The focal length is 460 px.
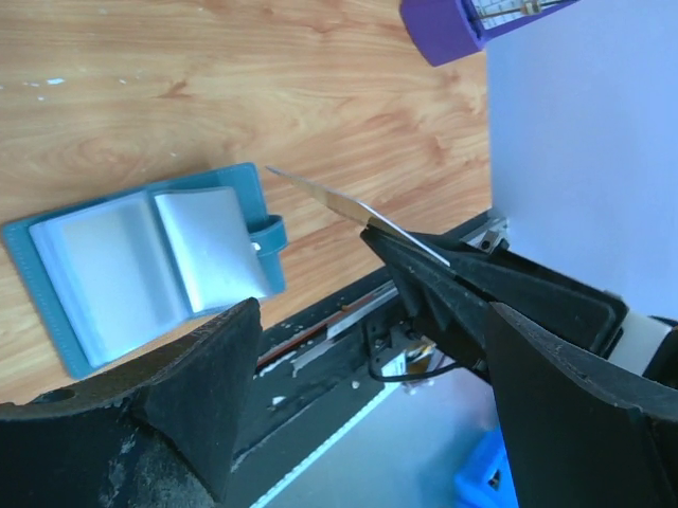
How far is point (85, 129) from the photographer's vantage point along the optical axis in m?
0.292

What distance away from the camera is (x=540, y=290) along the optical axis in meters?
0.213

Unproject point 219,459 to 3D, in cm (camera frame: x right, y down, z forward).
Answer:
(-2.8, 5.0, 11.2)

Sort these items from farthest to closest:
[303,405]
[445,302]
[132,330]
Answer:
[303,405] → [132,330] → [445,302]

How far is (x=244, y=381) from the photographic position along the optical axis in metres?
0.131

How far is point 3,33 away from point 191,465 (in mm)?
273

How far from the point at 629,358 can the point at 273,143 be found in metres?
0.309

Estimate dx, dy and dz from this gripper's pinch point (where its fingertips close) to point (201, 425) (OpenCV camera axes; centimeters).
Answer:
(-4.0, 1.8, -4.9)

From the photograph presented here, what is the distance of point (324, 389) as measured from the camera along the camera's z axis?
0.476 m

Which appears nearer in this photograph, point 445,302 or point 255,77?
point 445,302

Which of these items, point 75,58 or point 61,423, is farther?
point 75,58

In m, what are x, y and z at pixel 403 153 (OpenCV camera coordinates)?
(0.077, -0.118, 0.538)

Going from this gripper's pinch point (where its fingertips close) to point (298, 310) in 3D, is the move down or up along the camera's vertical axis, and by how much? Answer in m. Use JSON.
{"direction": "down", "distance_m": 0.035}

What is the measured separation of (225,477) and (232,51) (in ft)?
1.070

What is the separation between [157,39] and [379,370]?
15.67 inches

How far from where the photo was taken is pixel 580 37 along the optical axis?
62.2 centimetres

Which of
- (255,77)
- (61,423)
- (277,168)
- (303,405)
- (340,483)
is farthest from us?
(340,483)

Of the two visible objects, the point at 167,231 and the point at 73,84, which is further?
the point at 167,231

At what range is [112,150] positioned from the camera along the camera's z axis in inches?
11.98

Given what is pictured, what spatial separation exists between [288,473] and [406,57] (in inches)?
18.31

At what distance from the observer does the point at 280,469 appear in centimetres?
43.9

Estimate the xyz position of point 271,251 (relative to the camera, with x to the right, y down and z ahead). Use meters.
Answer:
(-0.048, -0.002, 0.335)

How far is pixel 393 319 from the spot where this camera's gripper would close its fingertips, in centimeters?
40.5

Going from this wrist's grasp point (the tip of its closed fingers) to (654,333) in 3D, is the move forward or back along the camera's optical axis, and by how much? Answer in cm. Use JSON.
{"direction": "forward", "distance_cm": 5.2}

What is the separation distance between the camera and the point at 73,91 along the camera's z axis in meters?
0.284

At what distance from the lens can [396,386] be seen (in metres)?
0.575
